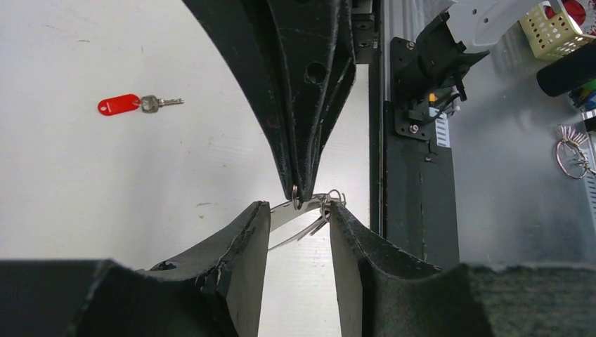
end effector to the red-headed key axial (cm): 22.5
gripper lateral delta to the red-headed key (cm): left 23.6
